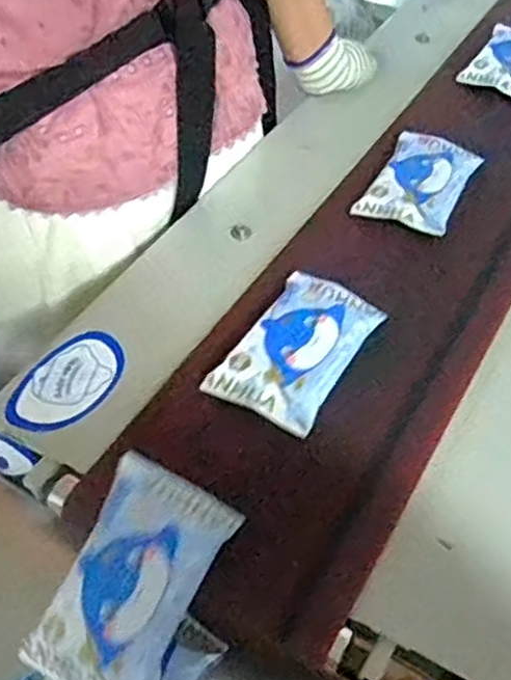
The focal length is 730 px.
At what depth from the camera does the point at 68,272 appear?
0.66m

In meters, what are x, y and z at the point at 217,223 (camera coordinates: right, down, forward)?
(-0.036, -0.113, 0.729)

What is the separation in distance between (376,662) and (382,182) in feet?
1.45

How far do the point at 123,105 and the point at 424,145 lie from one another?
0.31 m

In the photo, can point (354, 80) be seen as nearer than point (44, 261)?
No

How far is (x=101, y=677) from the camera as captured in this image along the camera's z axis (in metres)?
0.43

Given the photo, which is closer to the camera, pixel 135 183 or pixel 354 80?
pixel 135 183

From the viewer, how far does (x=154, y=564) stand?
1.435ft

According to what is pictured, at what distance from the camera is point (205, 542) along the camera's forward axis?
1.445 feet

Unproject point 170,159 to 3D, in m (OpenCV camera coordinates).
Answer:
(-0.071, -0.153, 0.639)

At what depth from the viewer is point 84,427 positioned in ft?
1.73

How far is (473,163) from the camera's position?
718 millimetres

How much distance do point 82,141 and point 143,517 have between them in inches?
12.00

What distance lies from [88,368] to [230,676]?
0.25 m

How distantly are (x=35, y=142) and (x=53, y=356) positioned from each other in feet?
0.54

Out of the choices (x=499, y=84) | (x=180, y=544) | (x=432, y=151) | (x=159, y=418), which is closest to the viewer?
(x=180, y=544)

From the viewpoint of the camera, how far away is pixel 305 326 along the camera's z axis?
0.56m

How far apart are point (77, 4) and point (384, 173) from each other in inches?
12.21

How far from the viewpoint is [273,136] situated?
78.3 cm

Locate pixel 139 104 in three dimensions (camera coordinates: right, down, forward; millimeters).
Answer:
(-90, -183, 590)

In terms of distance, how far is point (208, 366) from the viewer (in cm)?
54.5

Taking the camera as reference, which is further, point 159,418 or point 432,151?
point 432,151

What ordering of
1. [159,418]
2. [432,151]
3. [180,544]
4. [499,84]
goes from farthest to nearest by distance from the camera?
[499,84], [432,151], [159,418], [180,544]
